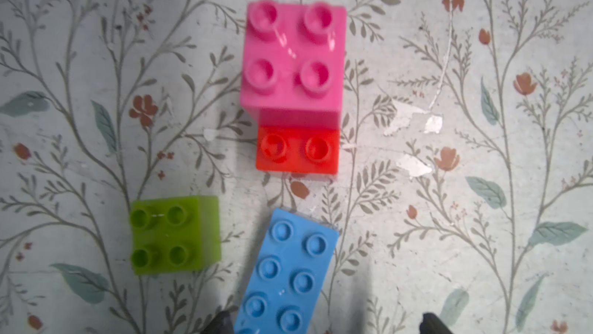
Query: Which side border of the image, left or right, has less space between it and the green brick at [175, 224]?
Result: left
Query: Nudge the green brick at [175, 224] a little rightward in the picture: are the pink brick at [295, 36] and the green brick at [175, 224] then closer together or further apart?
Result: closer together
